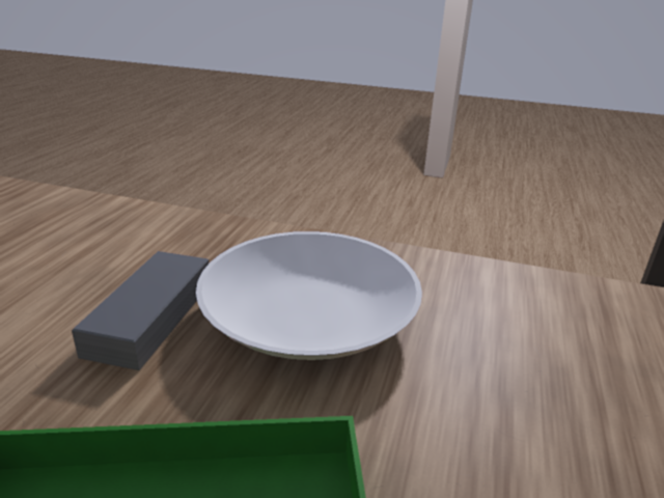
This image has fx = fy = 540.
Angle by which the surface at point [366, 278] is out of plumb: 57°
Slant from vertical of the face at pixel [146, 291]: 90°
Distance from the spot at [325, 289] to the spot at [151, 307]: 10 centimetres
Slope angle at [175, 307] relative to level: 90°
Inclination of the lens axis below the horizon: 29°
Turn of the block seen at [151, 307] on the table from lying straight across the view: 77°
